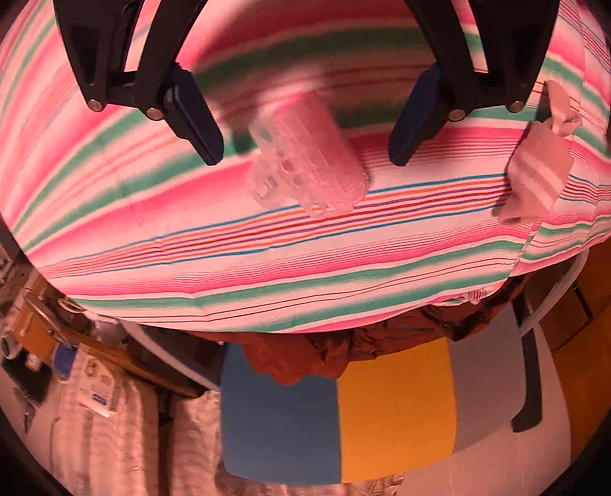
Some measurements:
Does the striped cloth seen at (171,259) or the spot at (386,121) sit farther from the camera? striped cloth seen at (171,259)
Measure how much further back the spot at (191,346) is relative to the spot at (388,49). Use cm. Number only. 47.8
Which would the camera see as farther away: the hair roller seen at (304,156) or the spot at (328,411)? spot at (328,411)
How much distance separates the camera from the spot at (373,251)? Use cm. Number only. 18.1
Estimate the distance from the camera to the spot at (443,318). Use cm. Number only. 40.8
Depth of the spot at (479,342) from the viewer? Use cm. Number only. 57.9
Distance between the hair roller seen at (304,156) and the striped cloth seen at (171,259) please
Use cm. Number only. 15.6
